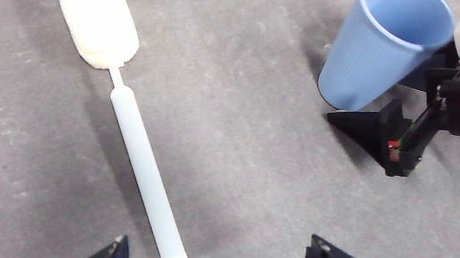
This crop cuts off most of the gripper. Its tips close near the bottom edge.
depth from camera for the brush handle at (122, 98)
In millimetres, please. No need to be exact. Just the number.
322
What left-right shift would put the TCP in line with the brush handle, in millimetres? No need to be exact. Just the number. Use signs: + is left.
79
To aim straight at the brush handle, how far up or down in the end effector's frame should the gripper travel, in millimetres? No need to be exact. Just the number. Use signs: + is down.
-14
